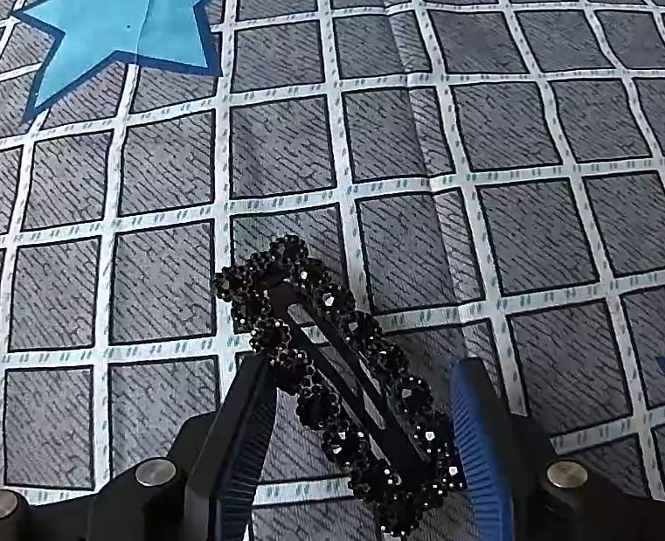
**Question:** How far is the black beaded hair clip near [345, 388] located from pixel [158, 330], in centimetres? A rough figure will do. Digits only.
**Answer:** 6

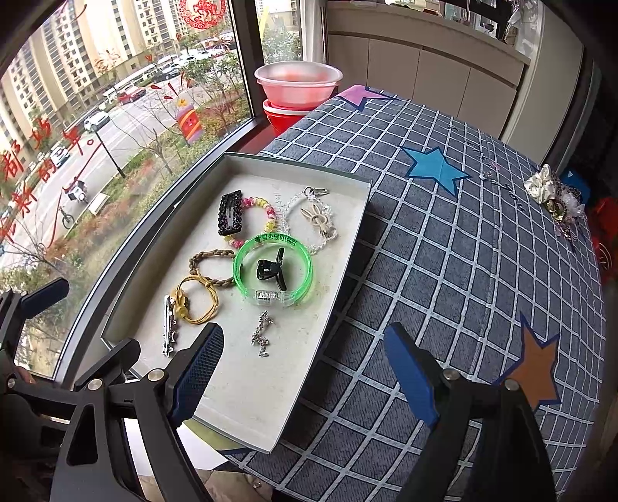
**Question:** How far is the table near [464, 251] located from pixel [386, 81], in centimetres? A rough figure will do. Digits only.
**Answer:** 133

